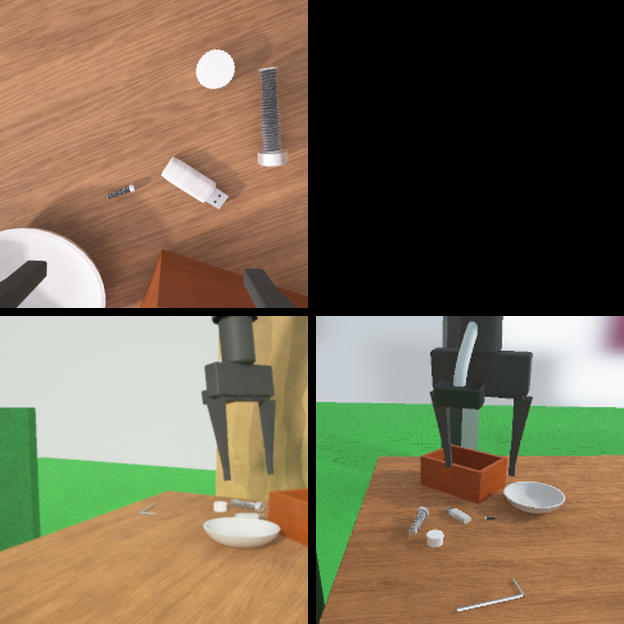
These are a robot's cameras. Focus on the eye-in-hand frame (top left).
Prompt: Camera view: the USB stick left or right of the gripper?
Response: right

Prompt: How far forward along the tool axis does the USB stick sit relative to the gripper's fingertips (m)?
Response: approx. 0.061 metres

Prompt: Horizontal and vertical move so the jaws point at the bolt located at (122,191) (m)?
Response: 0.023 metres to the left, then 0.025 metres up

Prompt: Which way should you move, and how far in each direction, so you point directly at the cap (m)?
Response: 0.038 metres to the right, then 0.103 metres up

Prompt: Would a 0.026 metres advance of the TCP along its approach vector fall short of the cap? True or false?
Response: true

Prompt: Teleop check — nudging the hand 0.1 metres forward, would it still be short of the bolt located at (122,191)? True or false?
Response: false

